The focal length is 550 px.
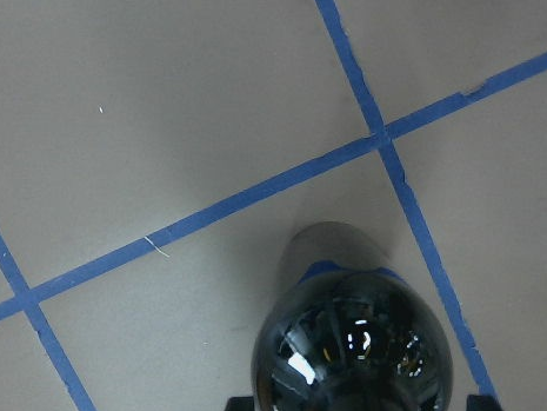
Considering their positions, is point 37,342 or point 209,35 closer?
point 209,35

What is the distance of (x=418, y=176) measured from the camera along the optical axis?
1.079 ft

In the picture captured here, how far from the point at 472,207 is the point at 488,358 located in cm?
10.0

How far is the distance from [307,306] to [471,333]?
0.196 metres

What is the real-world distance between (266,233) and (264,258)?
1.6 cm

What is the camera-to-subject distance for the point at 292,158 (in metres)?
0.331

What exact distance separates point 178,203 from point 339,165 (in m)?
0.100

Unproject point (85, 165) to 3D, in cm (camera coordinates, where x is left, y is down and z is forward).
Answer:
(11.2, -2.4, 33.6)

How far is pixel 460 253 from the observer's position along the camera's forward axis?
0.334 meters

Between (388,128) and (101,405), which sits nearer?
(388,128)

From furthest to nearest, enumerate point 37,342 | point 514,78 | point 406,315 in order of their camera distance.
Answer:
point 37,342 > point 514,78 > point 406,315

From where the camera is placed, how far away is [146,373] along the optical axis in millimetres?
351

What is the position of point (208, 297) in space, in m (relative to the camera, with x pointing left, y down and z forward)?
(0.040, 0.057, 0.343)

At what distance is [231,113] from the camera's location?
1.079 feet

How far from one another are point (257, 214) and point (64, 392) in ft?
0.554

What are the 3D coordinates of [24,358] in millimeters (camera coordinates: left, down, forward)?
(157, 97, 353)

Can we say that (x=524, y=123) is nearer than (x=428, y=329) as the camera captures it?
No

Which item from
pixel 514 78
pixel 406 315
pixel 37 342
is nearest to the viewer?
pixel 406 315

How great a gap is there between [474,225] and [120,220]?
0.714ft

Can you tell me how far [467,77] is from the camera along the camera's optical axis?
321 mm

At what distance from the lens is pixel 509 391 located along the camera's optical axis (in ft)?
1.127

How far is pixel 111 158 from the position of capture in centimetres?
33.5

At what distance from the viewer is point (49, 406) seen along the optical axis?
35.6cm
